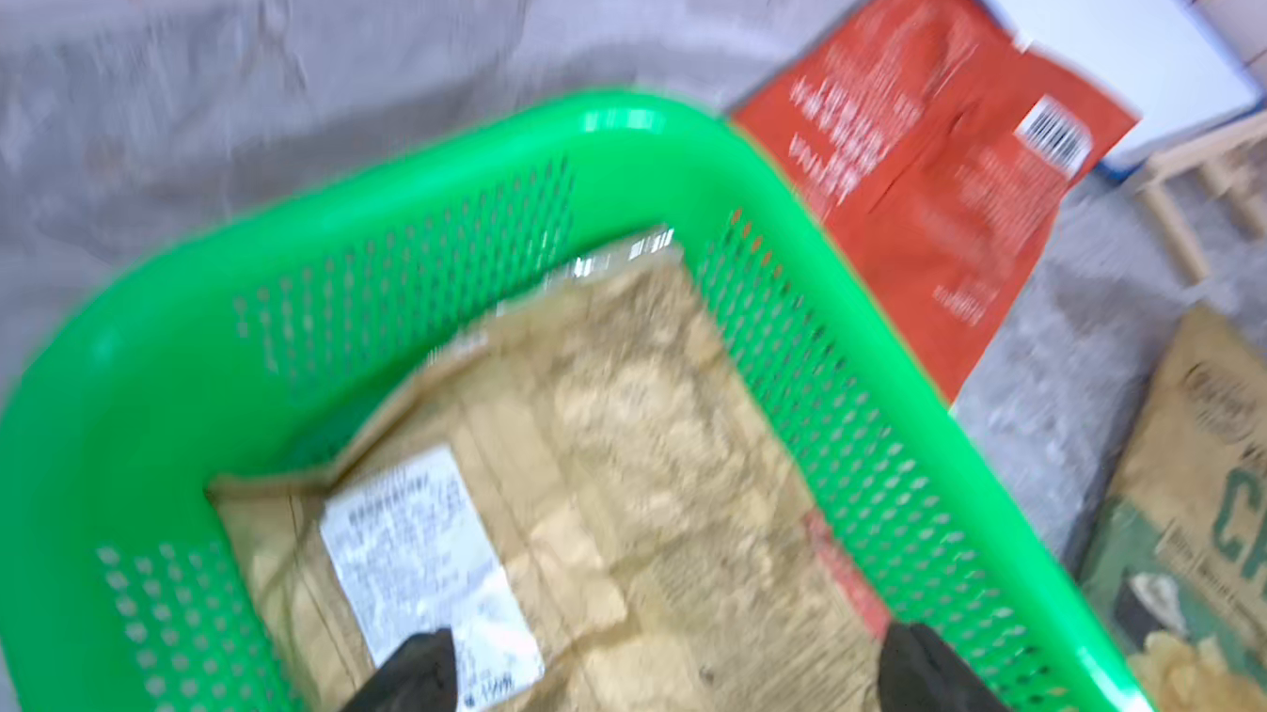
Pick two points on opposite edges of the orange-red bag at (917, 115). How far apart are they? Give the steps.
Physical size ≈ 18.5 cm
Endpoints: (840, 26), (1038, 256)
Size in the image = √((1038 - 840)² + (256 - 26)²) = 303 px
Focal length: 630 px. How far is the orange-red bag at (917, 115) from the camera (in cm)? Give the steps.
Distance from the camera = focal length × physical size / size in the image = 630 × 18.5 / 303 = 38.5 cm
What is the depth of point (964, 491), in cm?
22.6
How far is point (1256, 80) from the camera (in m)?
0.524
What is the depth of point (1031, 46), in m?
0.445
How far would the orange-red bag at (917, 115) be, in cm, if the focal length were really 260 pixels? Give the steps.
Distance from the camera = focal length × physical size / size in the image = 260 × 18.5 / 303 = 15.9 cm
